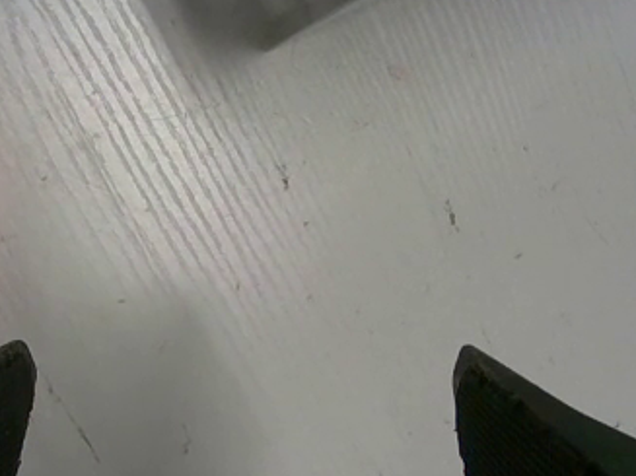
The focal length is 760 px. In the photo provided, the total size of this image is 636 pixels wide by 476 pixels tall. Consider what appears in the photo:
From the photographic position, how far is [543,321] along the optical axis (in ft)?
0.916

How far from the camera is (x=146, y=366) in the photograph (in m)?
0.222

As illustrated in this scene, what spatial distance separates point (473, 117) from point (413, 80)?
0.085 feet

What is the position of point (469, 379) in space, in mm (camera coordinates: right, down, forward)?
(27, 26, 139)

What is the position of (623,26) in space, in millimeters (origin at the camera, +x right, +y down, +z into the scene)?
(112, -77, 289)

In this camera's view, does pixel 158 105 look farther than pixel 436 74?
No

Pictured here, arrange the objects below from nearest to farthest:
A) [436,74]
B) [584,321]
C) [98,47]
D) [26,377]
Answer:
[26,377] → [98,47] → [436,74] → [584,321]

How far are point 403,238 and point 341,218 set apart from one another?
0.93 inches

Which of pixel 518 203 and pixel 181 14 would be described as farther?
pixel 518 203

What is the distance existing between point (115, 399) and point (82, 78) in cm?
9.3

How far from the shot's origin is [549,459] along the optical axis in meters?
0.098

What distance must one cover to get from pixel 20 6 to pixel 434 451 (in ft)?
0.630

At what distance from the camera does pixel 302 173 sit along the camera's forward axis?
0.788ft

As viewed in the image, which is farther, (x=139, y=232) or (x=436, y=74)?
(x=436, y=74)

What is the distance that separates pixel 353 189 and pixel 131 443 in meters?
0.105

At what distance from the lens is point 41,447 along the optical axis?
8.31 inches

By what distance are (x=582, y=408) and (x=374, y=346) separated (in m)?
0.093

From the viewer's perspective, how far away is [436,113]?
25.8 cm

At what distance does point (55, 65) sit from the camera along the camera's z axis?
8.27 inches

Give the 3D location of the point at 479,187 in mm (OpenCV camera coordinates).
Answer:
(55, -17, 266)

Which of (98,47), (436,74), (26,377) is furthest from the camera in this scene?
(436,74)

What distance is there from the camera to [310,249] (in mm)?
242

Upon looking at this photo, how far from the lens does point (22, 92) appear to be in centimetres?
20.7
